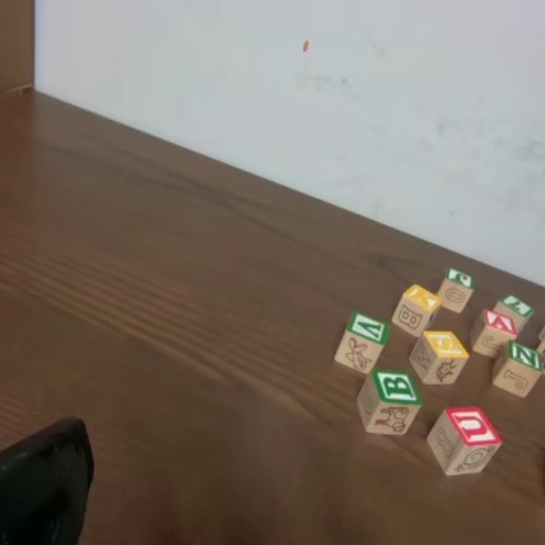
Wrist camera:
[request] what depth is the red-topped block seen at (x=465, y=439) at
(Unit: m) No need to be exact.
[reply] Estimated at 0.30 metres.
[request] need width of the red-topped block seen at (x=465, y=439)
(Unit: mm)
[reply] About 42 millimetres across.
